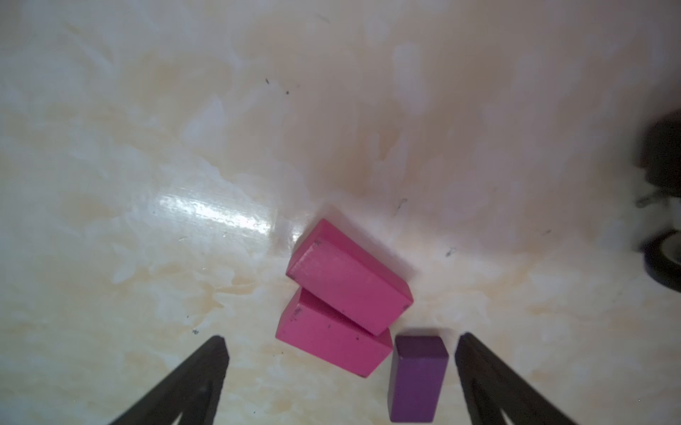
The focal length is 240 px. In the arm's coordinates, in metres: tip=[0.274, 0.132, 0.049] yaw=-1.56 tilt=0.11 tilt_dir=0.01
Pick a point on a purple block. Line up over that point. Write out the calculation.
Purple block: at (419, 355)
Where the gripper would land: (338, 300)
Offset right in the picture ≈ 0.047 m
Offset up in the picture ≈ -0.040 m
Picture right, in the arm's axes = (cos(yaw), sin(yaw)) = (cos(-1.56), sin(-1.56)) = (0.011, -1.000)
Picture up, in the arm's axes = (-sin(yaw), cos(yaw)) = (1.000, 0.011)
Move = offset right × picture right + offset up × picture up = 0.047 × (0.011, -1.000) + (-0.040) × (1.000, 0.011) = (-0.039, -0.047) m
New position = tip + move = (0.274, 0.132) + (-0.039, -0.047) = (0.235, 0.085) m
Length of the move = √((-0.039)² + (-0.047)²) = 0.061 m
Lined up before the move (within 0.02 m)? 0.061 ≥ 0.02, so no
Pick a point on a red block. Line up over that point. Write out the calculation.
Red block: at (313, 326)
Where the gripper would land: (338, 300)
Offset right in the picture ≈ -0.014 m
Offset up in the picture ≈ -0.017 m
Picture right, in the arm's axes = (cos(yaw), sin(yaw)) = (cos(-1.56), sin(-1.56)) = (0.011, -1.000)
Picture up, in the arm's axes = (-sin(yaw), cos(yaw)) = (1.000, 0.011)
Move = offset right × picture right + offset up × picture up = -0.014 × (0.011, -1.000) + (-0.017) × (1.000, 0.011) = (-0.017, 0.014) m
New position = tip + move = (0.274, 0.132) + (-0.017, 0.014) = (0.257, 0.146) m
Length of the move = √((-0.017)² + 0.014²) = 0.022 m
Lined up before the move (within 0.02 m)? 0.022 ≥ 0.02, so no
